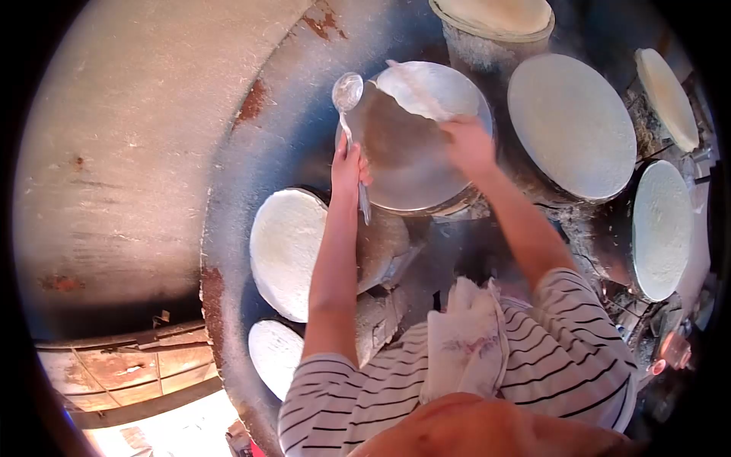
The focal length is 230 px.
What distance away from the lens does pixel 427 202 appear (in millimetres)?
472

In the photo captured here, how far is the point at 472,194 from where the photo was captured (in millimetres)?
453

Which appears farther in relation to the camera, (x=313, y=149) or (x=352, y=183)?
(x=313, y=149)

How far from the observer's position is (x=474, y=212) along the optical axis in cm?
89.3

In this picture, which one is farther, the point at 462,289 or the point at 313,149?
the point at 313,149

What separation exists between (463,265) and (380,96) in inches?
39.21

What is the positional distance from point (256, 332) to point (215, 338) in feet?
0.671

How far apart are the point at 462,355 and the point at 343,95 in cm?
53.6

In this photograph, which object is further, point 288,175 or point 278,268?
point 288,175

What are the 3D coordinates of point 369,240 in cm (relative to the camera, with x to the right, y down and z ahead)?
(-0.1, 5.4, 66.0)

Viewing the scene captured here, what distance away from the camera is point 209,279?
0.668 meters

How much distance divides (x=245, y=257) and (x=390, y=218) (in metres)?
0.579

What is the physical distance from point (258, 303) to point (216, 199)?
49.3 centimetres

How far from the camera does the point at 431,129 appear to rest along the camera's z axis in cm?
46.2

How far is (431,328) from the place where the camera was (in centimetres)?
23.4

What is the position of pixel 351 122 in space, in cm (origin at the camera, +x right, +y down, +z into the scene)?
(-4.4, -24.8, 54.9)

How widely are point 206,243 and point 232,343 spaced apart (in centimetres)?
43.1

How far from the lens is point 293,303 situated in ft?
2.022

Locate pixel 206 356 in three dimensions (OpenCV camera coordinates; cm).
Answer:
(-105.1, 87.2, 104.2)

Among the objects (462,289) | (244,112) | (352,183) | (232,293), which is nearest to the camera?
(462,289)

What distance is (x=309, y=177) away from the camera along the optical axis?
0.978m

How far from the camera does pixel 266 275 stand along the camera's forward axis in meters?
0.665

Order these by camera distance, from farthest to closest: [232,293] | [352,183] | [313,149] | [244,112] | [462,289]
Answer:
[313,149], [232,293], [244,112], [352,183], [462,289]
